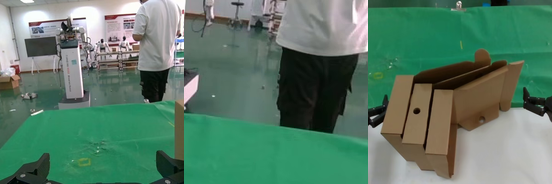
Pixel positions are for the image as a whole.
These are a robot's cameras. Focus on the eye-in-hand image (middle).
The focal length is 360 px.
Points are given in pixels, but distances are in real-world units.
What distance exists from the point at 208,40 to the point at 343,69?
4.010 meters

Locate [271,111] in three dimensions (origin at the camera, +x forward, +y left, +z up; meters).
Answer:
(3.096, 0.046, -0.163)

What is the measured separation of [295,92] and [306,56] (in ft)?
0.470

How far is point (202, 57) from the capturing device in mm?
4270

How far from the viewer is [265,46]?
529.3 centimetres

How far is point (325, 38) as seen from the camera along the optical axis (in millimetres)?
1330

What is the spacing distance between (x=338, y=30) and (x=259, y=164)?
804 millimetres

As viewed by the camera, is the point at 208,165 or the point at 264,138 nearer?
the point at 208,165

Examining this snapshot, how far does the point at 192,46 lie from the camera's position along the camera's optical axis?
4.698m

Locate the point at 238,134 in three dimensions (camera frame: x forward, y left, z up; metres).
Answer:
(0.734, 0.078, -0.086)

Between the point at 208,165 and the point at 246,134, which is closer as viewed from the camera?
the point at 208,165

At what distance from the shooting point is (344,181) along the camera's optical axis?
0.631 m

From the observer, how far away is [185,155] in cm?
61.2

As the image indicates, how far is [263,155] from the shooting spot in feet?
2.202

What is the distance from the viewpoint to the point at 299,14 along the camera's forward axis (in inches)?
52.72

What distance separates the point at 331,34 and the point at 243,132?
696 mm
